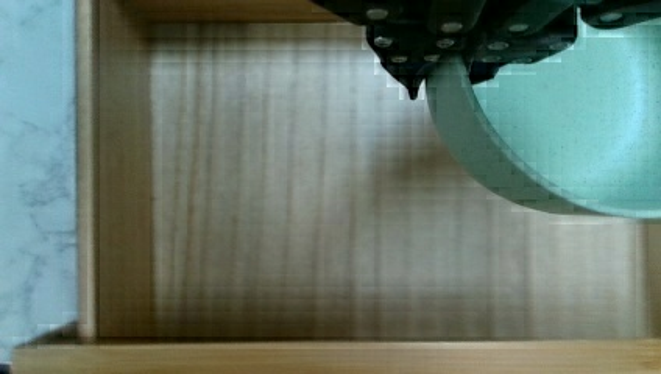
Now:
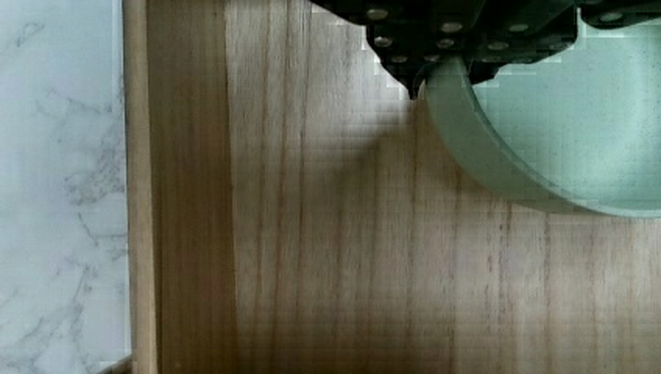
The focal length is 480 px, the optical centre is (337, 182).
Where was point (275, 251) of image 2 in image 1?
[185, 247]
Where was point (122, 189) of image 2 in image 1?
[68, 195]
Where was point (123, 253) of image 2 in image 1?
[68, 246]
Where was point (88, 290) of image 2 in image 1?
[38, 275]
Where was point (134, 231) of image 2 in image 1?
[79, 235]
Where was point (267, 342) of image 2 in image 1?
[178, 313]
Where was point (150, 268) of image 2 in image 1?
[89, 259]
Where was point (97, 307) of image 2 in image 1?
[45, 288]
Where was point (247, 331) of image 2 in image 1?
[162, 305]
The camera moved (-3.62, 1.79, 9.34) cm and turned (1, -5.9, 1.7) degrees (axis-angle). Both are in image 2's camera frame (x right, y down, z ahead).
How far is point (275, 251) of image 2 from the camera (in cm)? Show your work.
Match in image 1: (185, 247)
Lens distortion: small
Without the rotation = (185, 247) rotated by (-1, 5.9, -1.7) degrees = (240, 257)
Parallax in x = 240 − 275 = -35 px
Pixels from centre = 240 − 337 = -97 px
Depth = (focal length × move right − pixels from centre × move ahead) ÷ parallax = (480 × (-3.62) − (-97) × 9.34) ÷ (-35) = (-1737.6 − (-905.98)) ÷ (-35) = -831.62 ÷ (-35) = 23.8 cm
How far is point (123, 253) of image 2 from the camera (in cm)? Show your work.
Match in image 1: (68, 246)
Lens distortion: small
Without the rotation = (68, 246) rotated by (-1, 5.9, -1.7) degrees = (131, 258)
Parallax in x = 131 − 123 = 8 px, too small to triangulate
Depth by eye ≈ 28.2 cm
